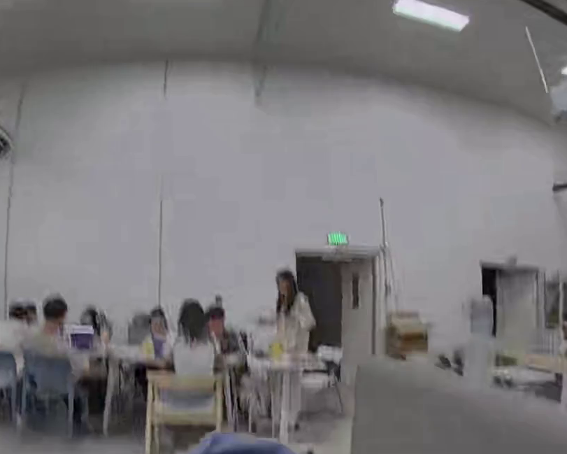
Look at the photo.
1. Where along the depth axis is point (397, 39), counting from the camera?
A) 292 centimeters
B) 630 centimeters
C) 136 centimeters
B
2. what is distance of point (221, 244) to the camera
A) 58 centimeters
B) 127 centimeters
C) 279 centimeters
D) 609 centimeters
D
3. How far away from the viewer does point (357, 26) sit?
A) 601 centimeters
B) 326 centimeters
A
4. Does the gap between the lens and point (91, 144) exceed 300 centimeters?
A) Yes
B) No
A
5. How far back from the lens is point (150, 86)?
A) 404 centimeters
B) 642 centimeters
B
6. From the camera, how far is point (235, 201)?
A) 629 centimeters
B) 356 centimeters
A
